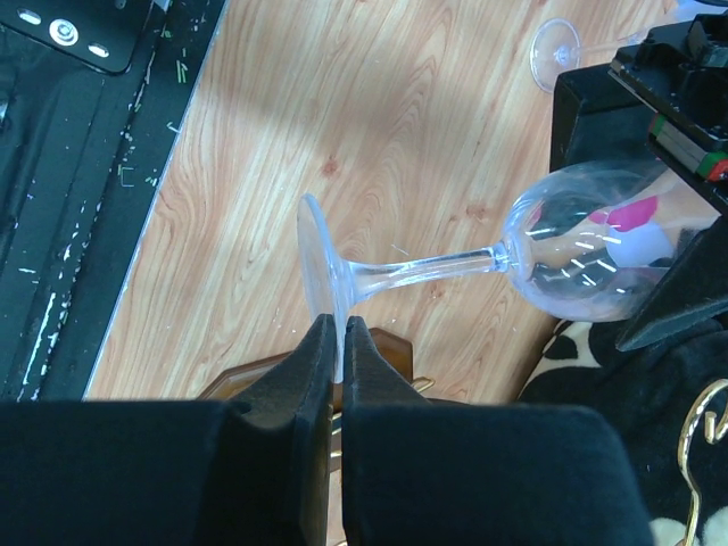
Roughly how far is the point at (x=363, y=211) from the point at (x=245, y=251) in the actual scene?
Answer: 10.9 centimetres
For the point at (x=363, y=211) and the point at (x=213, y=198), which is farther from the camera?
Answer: the point at (x=363, y=211)
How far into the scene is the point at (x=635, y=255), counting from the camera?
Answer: 16.5 centimetres
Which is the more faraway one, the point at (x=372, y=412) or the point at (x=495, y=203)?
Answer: the point at (x=495, y=203)
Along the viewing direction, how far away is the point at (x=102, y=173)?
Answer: 29.1 centimetres
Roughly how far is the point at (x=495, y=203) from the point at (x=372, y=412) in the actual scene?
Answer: 45.4 centimetres
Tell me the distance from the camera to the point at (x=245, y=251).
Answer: 34.9 centimetres
